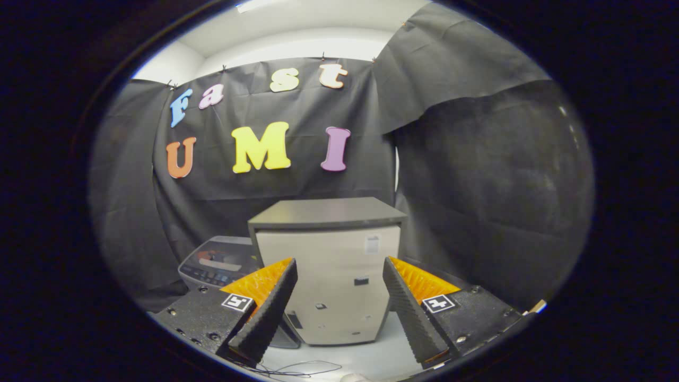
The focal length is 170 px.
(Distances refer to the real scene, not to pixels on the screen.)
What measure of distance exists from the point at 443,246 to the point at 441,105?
2.229 feet

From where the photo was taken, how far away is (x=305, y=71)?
2.787 feet

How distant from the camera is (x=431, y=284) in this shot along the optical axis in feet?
0.296

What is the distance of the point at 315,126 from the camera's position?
0.931 metres

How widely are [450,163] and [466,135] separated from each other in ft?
0.484

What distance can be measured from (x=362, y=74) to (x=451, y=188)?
3.381 ft

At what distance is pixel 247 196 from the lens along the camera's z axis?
0.913 m

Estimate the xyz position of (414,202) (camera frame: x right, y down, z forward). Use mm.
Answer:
(360, 58, 833)

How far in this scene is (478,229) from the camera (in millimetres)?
444

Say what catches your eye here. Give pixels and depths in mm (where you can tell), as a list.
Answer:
- thin cable (297, 369)
- washing machine (329, 286): 396 mm

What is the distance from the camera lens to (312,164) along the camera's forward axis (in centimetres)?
96.7

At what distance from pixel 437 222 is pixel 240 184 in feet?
3.543

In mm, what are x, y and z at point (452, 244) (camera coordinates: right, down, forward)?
(448, 247, 570)

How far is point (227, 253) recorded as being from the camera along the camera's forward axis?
0.591 m

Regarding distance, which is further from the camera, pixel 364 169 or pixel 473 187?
pixel 364 169

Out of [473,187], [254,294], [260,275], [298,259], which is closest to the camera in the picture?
[254,294]

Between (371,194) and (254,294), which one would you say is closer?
(254,294)

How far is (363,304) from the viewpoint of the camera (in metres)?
0.428
